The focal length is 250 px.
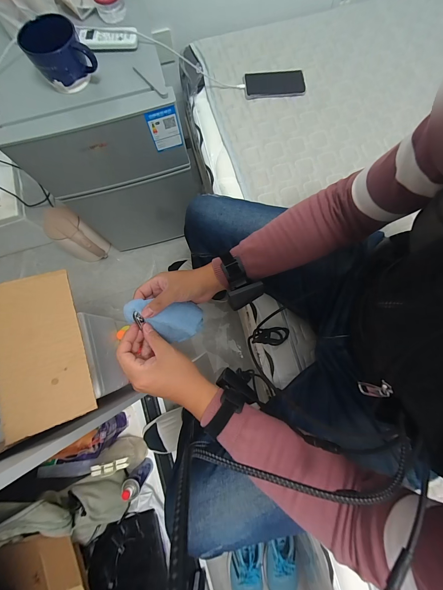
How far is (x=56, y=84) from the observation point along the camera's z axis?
1.611ft

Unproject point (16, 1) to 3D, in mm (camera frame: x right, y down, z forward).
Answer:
(-416, -598, 475)

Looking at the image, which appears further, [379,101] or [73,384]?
[379,101]

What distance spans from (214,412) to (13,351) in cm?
32.5

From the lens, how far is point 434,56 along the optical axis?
2.181 feet

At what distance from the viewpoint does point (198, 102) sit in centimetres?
66.4

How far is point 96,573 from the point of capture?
77.1 cm

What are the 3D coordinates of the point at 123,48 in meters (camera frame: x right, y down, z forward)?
(-0.213, -0.538, 0.515)

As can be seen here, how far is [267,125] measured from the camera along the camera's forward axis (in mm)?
649

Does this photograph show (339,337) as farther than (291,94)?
No

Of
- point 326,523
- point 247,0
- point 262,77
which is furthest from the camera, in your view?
point 247,0

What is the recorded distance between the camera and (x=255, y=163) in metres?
0.630

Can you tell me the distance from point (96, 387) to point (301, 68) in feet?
3.289

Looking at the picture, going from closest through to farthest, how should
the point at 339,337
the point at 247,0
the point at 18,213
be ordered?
the point at 339,337
the point at 247,0
the point at 18,213

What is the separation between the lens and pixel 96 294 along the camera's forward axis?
1.075m

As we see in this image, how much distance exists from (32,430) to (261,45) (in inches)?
40.91

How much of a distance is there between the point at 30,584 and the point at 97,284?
85.7 centimetres

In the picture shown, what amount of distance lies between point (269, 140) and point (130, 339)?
0.601 metres

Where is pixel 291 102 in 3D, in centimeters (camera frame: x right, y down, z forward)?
(19.1, -53.0, 65.8)

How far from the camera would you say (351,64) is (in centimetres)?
68.4

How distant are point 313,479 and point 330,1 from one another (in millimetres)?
1258

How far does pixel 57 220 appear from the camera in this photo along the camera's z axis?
3.007 feet

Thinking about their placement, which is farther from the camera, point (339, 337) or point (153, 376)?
point (339, 337)
